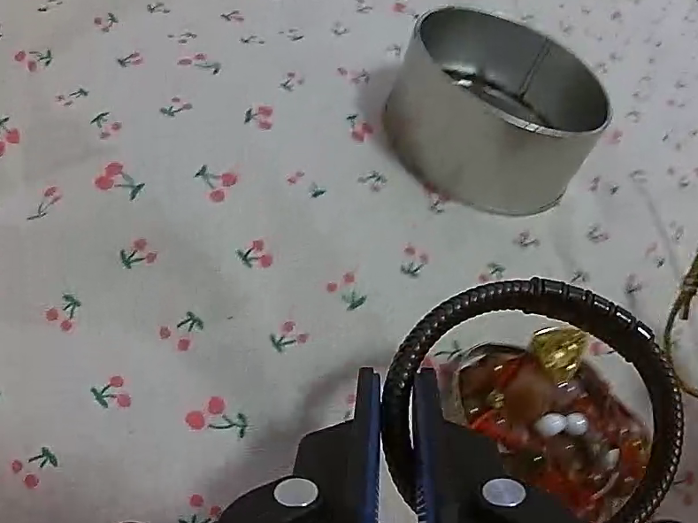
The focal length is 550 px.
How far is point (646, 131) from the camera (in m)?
0.312
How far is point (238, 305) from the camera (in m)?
0.173
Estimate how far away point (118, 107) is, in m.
0.198
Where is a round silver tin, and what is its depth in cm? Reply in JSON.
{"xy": [498, 119], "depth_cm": 20.5}
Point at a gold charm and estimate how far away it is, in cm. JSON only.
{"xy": [561, 350], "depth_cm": 18.1}
